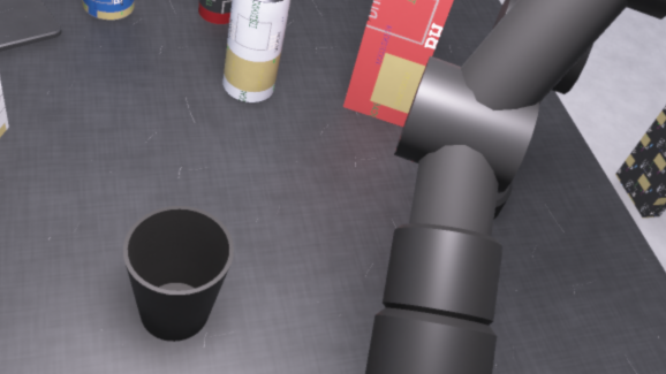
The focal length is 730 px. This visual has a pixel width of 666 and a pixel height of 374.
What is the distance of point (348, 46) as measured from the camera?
840mm

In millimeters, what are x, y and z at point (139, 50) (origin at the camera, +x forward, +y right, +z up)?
(768, -201, 144)

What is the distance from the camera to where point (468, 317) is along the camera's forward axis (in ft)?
1.30

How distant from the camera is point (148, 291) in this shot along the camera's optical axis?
50.1 centimetres

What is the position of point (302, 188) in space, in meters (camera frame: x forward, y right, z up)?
(0.691, -0.028, -0.001)

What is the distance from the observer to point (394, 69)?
0.72m

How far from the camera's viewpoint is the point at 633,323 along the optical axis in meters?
0.66

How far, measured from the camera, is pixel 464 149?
420mm

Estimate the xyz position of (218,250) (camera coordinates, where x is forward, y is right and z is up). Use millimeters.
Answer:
(550, -85, -47)

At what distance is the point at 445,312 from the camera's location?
1.297 ft

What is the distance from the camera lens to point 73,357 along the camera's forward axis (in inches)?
21.50

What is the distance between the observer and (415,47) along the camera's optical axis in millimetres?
694
